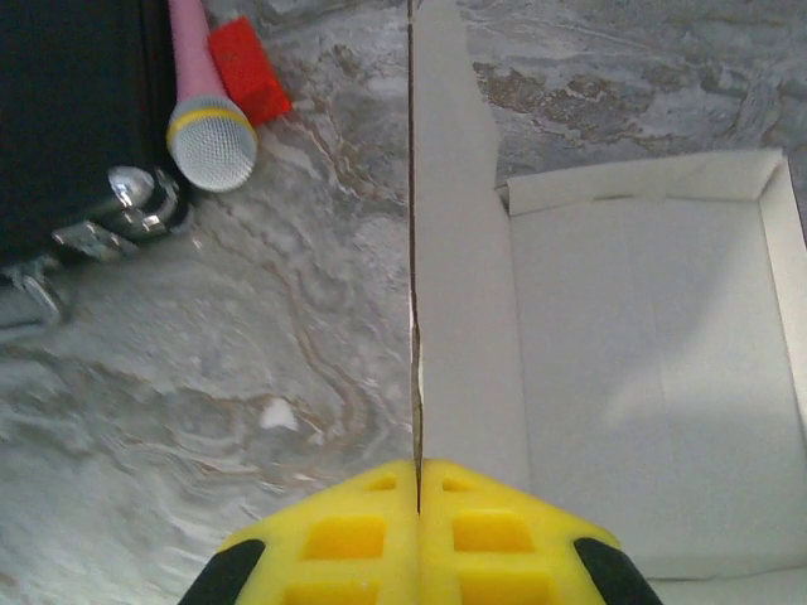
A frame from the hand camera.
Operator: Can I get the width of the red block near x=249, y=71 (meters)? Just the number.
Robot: 0.033
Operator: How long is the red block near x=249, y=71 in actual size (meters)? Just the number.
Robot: 0.068
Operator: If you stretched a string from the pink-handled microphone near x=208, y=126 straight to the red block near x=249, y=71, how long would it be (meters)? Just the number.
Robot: 0.055
